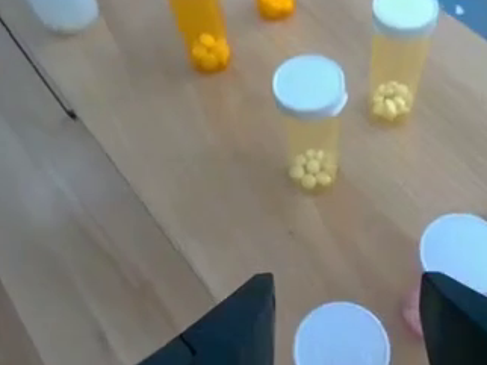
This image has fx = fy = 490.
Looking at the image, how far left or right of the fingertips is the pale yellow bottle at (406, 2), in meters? right: 0.028 m
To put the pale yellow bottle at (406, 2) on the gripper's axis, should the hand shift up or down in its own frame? up
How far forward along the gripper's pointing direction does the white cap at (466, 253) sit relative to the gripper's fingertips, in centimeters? 3.5 cm
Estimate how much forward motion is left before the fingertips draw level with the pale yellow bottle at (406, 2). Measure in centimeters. 11.6 cm
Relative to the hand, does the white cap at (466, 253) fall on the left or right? right
